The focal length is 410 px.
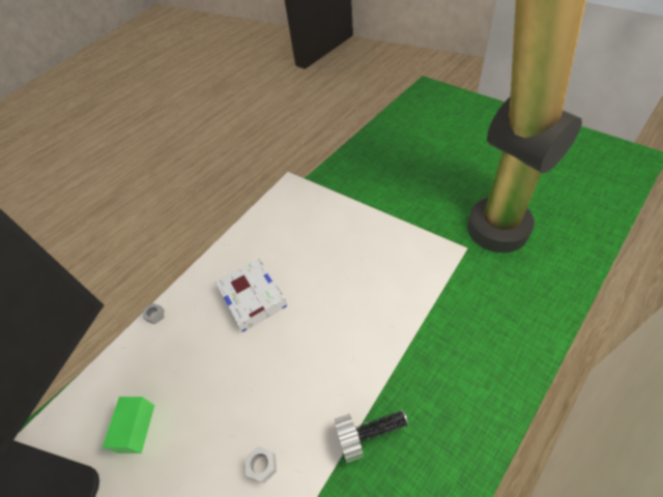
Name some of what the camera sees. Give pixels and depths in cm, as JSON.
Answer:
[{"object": "nut", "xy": [252, 461], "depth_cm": 46.9}, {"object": "box", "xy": [251, 294], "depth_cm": 59.1}, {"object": "block", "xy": [128, 425], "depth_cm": 48.3}]

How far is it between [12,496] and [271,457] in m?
0.304

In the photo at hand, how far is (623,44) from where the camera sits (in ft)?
3.760

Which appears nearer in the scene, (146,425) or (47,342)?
(47,342)

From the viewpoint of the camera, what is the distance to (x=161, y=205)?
191.7cm

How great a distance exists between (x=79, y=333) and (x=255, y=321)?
0.721 ft

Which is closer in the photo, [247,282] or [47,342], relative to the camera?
[47,342]

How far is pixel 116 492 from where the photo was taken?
1.552ft

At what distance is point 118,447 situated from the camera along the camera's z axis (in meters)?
0.472

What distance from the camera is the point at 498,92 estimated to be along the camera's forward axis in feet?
4.855

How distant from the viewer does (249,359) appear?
55.7 centimetres

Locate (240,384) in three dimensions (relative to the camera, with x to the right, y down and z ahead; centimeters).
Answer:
(-11.9, 17.9, 53.7)

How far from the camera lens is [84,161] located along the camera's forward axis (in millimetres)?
2181

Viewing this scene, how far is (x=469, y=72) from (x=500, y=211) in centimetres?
208.4

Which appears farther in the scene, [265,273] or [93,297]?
[265,273]

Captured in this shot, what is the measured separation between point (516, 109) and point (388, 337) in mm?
321

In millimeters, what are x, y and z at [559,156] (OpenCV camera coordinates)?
(281, -113, 502)

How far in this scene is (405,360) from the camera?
537 millimetres
